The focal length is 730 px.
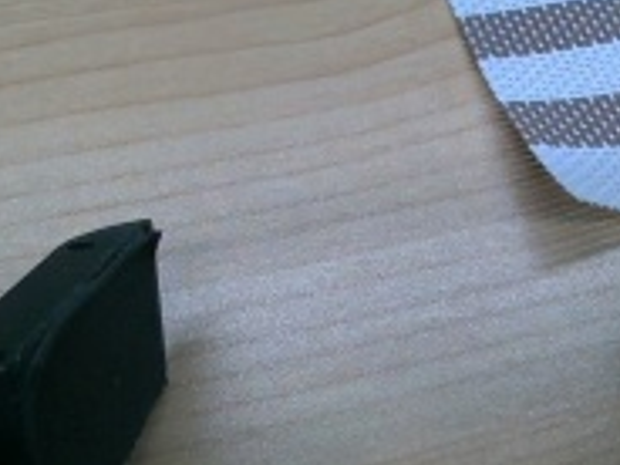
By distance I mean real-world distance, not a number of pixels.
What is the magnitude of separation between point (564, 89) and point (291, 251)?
5.6 cm

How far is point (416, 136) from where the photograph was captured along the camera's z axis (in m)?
0.122

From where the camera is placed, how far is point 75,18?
139mm

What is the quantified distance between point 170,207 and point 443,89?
5.1cm

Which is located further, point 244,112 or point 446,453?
point 244,112

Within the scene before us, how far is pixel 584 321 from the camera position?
0.345 ft

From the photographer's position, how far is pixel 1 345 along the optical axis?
6.6cm

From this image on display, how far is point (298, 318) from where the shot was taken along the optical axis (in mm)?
108

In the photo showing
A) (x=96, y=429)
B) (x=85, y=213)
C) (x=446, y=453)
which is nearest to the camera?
(x=96, y=429)

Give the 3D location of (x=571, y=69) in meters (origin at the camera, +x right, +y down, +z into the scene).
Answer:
(0.046, -0.029, 0.127)

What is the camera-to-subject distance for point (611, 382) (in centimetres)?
10.1

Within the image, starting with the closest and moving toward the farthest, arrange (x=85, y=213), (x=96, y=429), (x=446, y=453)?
(x=96, y=429) < (x=446, y=453) < (x=85, y=213)

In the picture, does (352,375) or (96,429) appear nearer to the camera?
(96,429)

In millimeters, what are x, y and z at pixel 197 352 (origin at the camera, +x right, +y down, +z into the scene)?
(-16, 17, 107)

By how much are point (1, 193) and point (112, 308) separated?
54mm

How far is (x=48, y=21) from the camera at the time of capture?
140 millimetres

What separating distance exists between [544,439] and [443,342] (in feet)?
0.063

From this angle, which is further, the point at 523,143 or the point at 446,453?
the point at 523,143

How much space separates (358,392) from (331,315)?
1.2cm

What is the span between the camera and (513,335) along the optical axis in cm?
10.5

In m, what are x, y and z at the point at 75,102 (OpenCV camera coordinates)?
(-0.041, -0.023, 0.130)

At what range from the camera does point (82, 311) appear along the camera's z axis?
73 millimetres
